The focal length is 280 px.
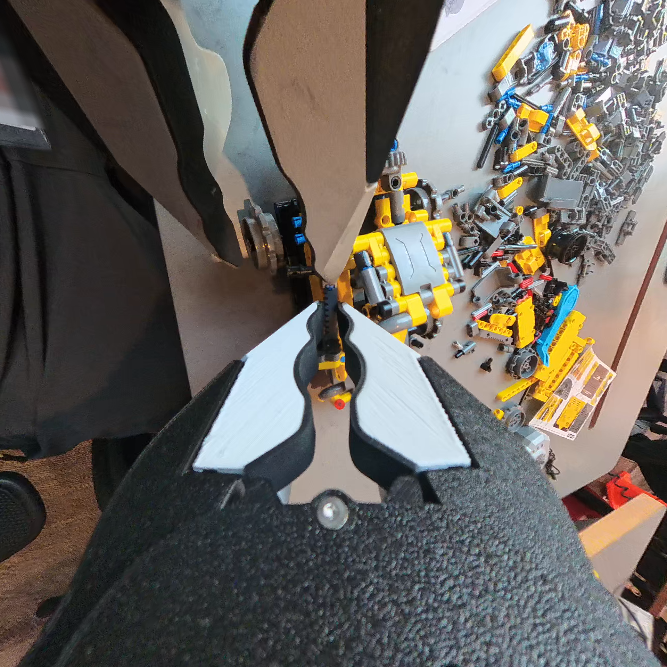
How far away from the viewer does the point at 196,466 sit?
0.207ft

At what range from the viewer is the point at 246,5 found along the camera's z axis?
145mm

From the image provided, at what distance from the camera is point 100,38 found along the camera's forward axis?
61 mm

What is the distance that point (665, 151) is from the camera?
319mm

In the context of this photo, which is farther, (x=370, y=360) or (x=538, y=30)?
(x=538, y=30)

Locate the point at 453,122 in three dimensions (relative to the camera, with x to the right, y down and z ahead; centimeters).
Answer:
(9.0, -15.8, 20.9)

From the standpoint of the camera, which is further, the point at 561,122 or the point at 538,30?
the point at 561,122

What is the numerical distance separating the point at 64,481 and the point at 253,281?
106.3 cm

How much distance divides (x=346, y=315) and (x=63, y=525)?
1247 mm

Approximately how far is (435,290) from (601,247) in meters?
0.32

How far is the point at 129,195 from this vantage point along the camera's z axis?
0.29m

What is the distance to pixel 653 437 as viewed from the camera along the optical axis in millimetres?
2265

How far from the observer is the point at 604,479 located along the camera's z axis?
2533 millimetres

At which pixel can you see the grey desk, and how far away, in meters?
(223, 324), 0.191 meters

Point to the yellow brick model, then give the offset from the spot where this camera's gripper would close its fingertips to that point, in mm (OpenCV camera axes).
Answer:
(404, 263), offset (33, -18, -23)

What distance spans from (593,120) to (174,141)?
0.36 m

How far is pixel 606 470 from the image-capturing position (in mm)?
575

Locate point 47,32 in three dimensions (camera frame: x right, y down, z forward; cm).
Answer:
(-6.3, -6.6, 6.1)

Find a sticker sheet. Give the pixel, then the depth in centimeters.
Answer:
(574, 393), 41.4 centimeters

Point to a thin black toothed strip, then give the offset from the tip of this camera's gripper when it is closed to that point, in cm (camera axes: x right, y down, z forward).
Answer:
[327,324], offset (-0.2, 1.0, -1.2)

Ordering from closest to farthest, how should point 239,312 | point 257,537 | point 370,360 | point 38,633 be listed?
point 257,537
point 370,360
point 239,312
point 38,633
